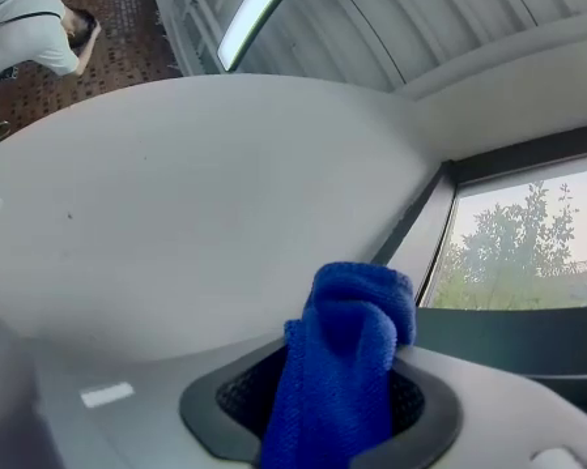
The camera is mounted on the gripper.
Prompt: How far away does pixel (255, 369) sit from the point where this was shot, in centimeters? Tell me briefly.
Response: The camera sees pixel (255, 369) at a depth of 6.8 centimeters.

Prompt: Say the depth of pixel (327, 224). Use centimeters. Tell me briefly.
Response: In camera coordinates, pixel (327, 224) has a depth of 22.5 centimeters.

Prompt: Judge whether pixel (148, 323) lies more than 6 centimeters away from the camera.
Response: Yes.

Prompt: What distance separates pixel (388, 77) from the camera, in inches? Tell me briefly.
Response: The z-distance from the camera to pixel (388, 77) is 32.6 inches.

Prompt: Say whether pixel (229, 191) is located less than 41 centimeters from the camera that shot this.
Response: Yes.

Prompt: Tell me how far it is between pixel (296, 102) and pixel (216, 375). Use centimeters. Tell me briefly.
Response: Taking depth into account, pixel (296, 102) and pixel (216, 375) are 27.6 centimeters apart.

